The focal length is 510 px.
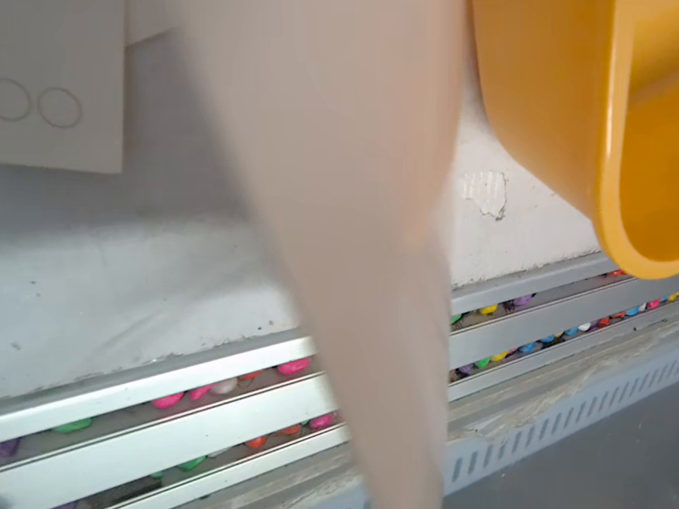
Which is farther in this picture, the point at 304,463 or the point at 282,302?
the point at 304,463

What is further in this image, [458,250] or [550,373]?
[550,373]

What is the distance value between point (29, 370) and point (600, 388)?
29.1 centimetres

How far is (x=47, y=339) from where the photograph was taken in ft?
0.466

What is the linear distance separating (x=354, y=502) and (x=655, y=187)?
182mm

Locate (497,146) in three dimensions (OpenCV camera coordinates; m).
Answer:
(0.056, -0.035, 0.173)

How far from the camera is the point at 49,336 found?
142 mm

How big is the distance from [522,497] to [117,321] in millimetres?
282

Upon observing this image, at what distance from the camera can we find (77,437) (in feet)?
0.535

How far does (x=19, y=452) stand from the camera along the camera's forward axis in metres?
0.158

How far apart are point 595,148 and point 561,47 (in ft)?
0.069

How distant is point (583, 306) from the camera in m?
0.246

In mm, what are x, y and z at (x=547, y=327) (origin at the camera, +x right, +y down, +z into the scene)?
(106, 34, 240)

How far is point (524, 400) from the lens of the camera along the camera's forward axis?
10.06 inches

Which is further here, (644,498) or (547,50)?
(644,498)

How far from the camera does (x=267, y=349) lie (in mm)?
174

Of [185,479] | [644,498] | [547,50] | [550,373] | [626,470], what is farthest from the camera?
[644,498]

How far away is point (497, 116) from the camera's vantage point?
0.481 feet

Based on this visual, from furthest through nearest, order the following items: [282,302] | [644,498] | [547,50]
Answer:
[644,498]
[282,302]
[547,50]

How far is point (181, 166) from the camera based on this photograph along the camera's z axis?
0.448ft

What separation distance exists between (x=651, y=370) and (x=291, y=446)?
0.870ft

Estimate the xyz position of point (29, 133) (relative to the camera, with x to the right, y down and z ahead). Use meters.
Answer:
(-0.060, -0.022, 0.121)

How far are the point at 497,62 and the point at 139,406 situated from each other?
140 mm
